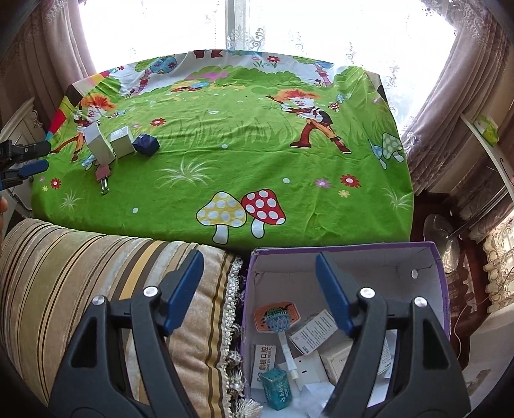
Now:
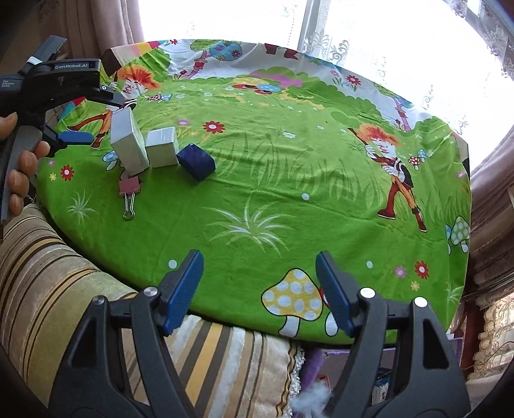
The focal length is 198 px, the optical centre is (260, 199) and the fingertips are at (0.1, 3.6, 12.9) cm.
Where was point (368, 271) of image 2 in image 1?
[286, 185]
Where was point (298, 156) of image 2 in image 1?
[219, 123]
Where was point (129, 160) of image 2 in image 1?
[101, 155]
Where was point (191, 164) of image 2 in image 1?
[143, 146]
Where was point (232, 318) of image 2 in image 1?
[175, 234]
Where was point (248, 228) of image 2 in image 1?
[184, 174]
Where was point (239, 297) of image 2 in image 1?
[180, 218]
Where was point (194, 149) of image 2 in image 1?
[144, 136]
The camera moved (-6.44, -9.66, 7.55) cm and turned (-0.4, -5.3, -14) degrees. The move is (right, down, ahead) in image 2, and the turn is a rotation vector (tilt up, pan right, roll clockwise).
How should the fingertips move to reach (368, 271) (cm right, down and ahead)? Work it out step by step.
In image 1: (286, 185)
Lens distortion: too large to triangulate
Depth ≈ 20.3 cm
Right of the camera ≈ 13.2 cm
Down from the camera ≈ 8.7 cm
Offset = (right, down, depth) − fingertips = (13.2, 8.7, 20.3) − (0.1, 3.6, 12.9) = (13.1, 5.1, 7.4) cm
Would closing now pinch that exact spot? no
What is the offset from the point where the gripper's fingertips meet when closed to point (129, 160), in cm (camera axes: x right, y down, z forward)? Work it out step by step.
In image 1: (101, 155)
Lens distortion: too large to triangulate
Depth ≈ 21.7 cm
Right of the camera ≈ -17.2 cm
Down from the camera ≈ -5.2 cm
Offset = (right, down, depth) − fingertips = (-17.2, -5.2, 21.7) − (0.1, 3.6, 12.9) = (-17.3, -8.8, 8.8) cm
Would closing now pinch that exact spot? no
